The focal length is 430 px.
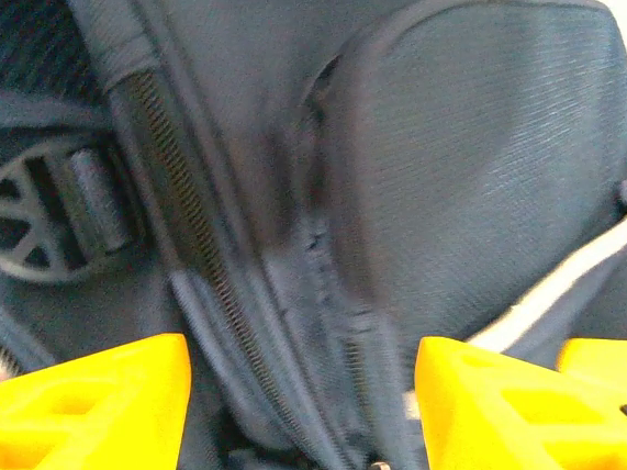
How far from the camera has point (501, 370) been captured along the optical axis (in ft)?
0.249

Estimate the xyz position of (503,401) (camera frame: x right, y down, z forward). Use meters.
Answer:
(0.029, 0.026, 0.067)

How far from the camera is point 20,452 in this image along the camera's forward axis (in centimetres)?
6.0

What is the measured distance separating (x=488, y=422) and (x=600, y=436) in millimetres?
14

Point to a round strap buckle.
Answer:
(43, 215)

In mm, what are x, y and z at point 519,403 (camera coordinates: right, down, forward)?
(34, 28, 73)

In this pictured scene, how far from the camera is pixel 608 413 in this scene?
64 millimetres

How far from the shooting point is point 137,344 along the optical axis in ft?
0.273

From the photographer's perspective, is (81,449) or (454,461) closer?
(81,449)

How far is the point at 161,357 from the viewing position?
0.259 ft

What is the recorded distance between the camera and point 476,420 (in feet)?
0.216

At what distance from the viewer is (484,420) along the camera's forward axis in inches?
2.48

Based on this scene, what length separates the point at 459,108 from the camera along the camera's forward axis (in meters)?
0.138

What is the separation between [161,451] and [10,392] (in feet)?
0.092

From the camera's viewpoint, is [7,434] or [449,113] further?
[449,113]
